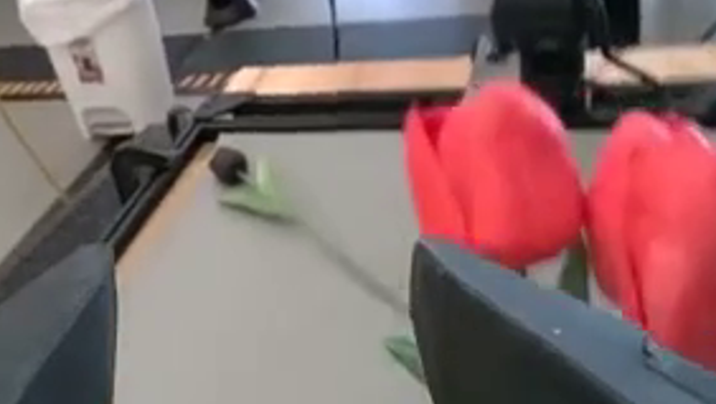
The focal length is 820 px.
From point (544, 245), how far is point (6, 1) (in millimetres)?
4595

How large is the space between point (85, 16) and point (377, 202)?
199.1 centimetres

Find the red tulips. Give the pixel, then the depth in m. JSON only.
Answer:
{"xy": [610, 212], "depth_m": 0.194}

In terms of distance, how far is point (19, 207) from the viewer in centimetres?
250.6

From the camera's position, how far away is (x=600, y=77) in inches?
33.55

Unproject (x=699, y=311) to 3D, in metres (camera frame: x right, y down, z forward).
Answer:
(0.059, 0.019, 0.165)

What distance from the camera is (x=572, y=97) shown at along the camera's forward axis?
2.677ft

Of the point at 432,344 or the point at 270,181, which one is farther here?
the point at 270,181

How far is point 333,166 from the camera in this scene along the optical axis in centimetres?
81.9

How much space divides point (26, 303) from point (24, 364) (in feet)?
0.044

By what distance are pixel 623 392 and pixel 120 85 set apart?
2732mm

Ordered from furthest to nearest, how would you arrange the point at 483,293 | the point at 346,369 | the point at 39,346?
the point at 346,369 → the point at 483,293 → the point at 39,346

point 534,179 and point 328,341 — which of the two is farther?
point 328,341

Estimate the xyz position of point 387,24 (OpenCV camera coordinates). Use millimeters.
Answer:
(100, -683, 3207)

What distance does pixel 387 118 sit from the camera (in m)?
0.874

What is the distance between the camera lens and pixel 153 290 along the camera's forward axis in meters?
0.701

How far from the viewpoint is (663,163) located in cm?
17.2

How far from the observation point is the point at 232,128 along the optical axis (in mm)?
906
